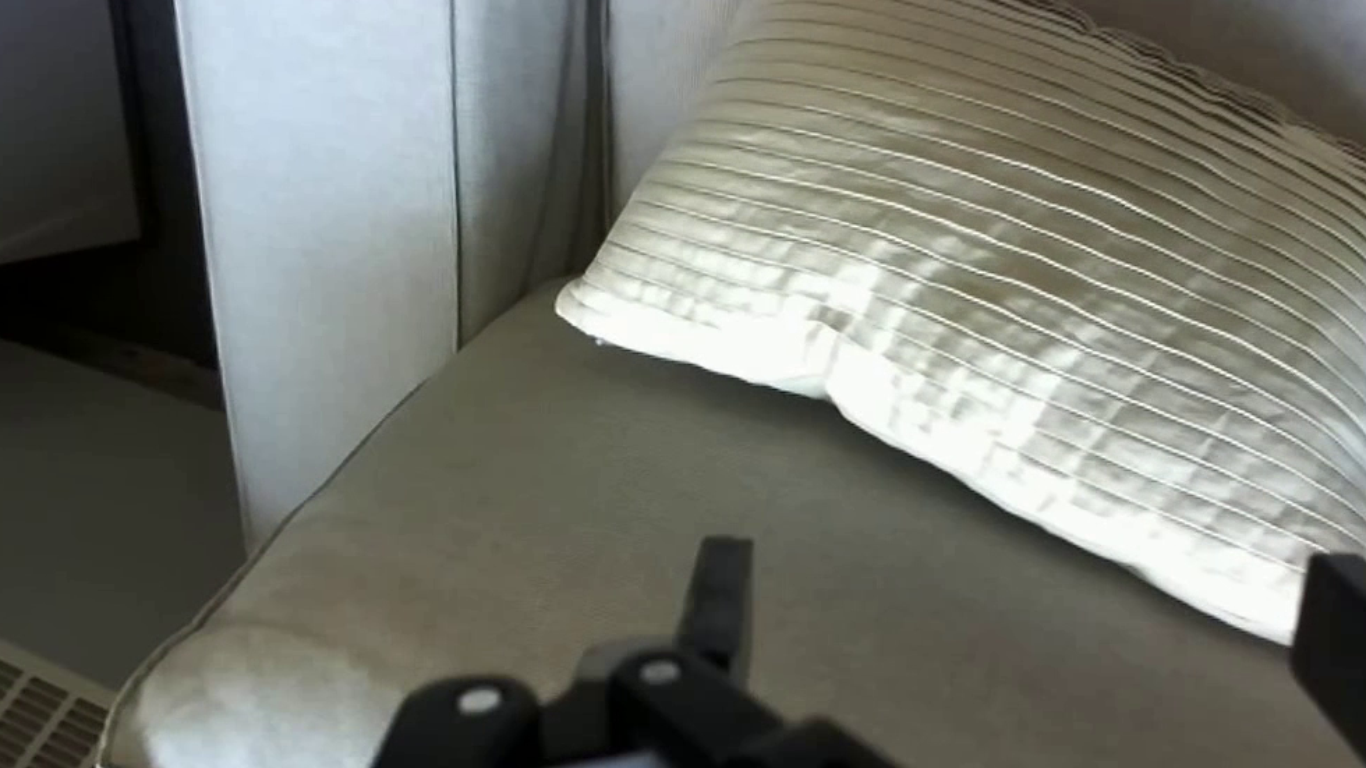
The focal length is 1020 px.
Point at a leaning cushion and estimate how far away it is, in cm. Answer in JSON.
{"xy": [1029, 294], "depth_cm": 44.3}
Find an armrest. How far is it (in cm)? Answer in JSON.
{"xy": [317, 198], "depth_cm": 67.1}
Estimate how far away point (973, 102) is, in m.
0.476
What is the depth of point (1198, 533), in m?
0.432
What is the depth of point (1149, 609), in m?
0.481
